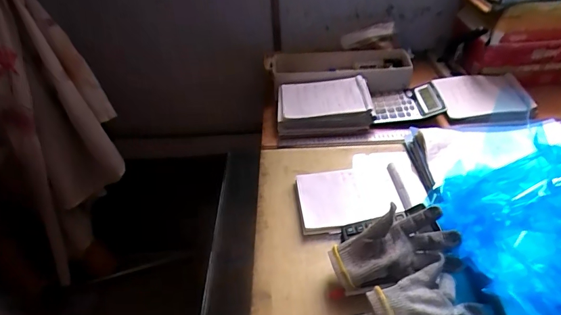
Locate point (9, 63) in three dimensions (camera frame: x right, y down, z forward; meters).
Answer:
(-0.686, -0.237, 1.022)

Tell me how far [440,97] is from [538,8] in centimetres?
34.0

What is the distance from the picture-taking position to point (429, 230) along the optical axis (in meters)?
0.605

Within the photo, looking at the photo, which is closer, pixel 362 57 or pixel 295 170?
pixel 295 170

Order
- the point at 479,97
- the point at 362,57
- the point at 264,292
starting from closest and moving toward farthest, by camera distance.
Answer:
the point at 264,292, the point at 479,97, the point at 362,57

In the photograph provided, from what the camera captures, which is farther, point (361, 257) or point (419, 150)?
point (419, 150)

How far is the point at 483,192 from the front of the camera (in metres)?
0.614

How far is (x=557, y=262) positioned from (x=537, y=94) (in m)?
0.736

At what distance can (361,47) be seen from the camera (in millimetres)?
1206

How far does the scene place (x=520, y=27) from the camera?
3.503ft

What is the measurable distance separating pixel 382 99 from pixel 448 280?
605mm

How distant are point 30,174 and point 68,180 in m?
0.125

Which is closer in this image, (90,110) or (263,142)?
(263,142)

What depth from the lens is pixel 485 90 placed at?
1059mm

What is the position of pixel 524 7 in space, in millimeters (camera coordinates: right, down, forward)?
(626, -386, 1040)

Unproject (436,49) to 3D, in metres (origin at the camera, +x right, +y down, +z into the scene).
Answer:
(0.510, -0.354, 1.323)

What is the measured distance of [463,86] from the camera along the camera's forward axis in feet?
3.521

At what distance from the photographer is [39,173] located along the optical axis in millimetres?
1177

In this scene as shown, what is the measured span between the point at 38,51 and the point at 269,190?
0.741 m

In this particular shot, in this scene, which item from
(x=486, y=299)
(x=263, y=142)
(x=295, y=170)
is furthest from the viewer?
(x=263, y=142)

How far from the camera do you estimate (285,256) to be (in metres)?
0.669

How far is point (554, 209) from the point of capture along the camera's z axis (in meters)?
0.528

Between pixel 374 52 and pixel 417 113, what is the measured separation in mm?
272
